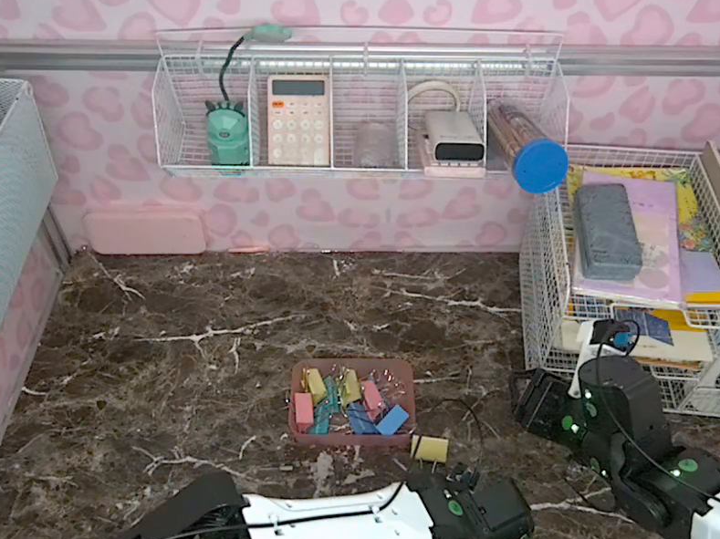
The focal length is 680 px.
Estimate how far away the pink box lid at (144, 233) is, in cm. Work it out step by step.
Endpoints: (83, 233), (206, 233)
Real span ~ 22.2 cm
Apparent span = 206 - 83 = 123 px
Depth = focal length * real span / apparent span = 680 * 22.2 / 123 = 122.7 cm
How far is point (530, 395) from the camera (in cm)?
74.6
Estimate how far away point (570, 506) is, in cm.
92.3
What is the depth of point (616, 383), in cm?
61.2
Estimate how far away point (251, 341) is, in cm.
110.9
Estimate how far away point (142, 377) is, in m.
1.068
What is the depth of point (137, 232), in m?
1.201
